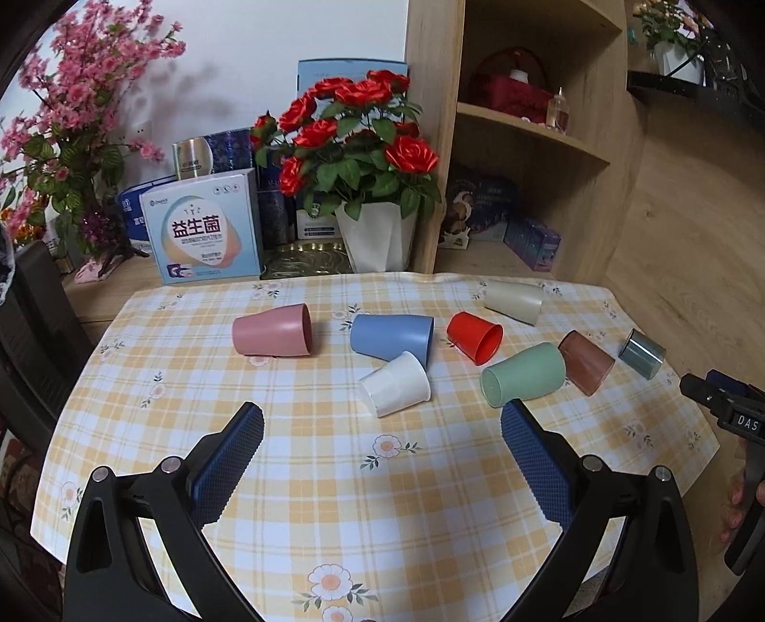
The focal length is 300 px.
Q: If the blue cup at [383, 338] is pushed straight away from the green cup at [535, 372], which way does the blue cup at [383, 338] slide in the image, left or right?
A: Left
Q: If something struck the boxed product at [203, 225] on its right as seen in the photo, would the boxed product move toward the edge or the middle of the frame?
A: The edge
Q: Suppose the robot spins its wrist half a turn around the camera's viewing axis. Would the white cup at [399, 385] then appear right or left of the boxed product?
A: Left
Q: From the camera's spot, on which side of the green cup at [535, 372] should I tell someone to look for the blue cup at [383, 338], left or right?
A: Left
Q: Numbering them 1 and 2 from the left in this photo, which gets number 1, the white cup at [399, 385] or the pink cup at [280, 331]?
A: The pink cup
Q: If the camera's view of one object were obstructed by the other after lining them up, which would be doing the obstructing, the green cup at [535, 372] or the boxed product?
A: The green cup
